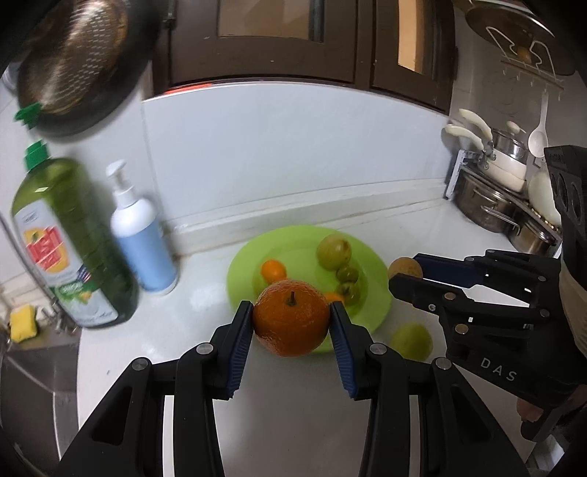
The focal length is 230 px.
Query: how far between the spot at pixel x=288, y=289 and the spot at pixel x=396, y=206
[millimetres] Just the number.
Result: 474
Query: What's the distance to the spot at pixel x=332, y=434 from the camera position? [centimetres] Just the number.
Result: 15.5
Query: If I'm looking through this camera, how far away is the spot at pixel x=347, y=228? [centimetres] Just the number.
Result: 41.1
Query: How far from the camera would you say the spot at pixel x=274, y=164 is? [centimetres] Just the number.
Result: 33.1
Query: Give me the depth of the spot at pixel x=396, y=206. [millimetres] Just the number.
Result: 489
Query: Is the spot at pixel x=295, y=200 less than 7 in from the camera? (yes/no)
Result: No.
